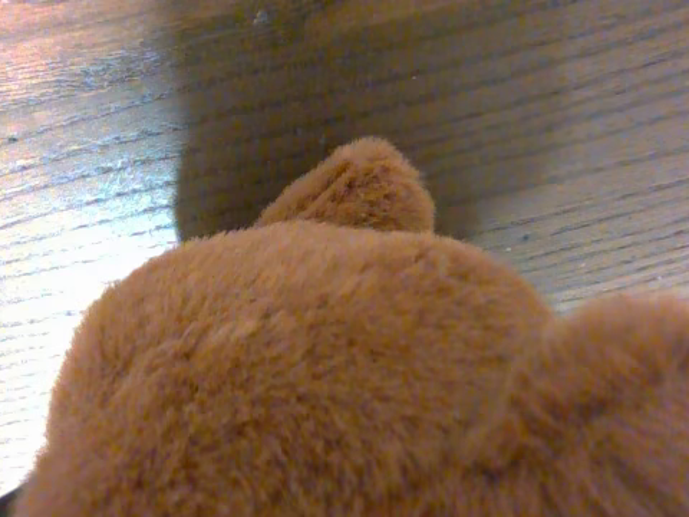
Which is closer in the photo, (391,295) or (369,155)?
(391,295)

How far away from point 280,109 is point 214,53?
1.5 cm

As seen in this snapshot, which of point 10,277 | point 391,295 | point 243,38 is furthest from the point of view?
point 10,277

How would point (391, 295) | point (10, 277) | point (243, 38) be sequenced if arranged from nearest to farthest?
1. point (391, 295)
2. point (243, 38)
3. point (10, 277)

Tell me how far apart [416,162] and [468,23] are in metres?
0.026

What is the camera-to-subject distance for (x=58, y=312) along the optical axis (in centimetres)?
10.6

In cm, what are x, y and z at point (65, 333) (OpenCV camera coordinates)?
(-6.7, 1.8, 10.9)

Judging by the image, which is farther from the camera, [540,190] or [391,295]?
[540,190]

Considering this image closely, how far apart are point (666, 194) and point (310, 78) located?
0.077m

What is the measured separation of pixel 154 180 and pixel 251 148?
21 millimetres

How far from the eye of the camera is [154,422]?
5.1 centimetres

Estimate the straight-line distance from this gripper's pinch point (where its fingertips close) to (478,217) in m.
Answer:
0.054

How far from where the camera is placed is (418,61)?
8.4cm

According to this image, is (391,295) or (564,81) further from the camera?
(564,81)

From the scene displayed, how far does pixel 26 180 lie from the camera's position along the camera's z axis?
0.090m

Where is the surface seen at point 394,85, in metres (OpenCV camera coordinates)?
(0.009, -0.032, 0.086)

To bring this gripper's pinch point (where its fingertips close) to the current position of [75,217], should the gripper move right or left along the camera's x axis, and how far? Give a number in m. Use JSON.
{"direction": "left", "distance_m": 0.052}

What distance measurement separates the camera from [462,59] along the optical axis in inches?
3.32

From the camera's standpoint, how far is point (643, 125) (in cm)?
9.2

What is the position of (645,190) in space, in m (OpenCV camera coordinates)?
(0.062, -0.014, 0.098)

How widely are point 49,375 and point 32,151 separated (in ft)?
0.193

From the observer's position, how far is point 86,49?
3.14 inches

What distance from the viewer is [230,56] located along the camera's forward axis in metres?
0.082

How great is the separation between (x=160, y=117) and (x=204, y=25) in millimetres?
19

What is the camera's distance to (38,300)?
0.342 feet

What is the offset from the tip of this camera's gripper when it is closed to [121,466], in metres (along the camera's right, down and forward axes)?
(-0.020, -0.012, -0.045)
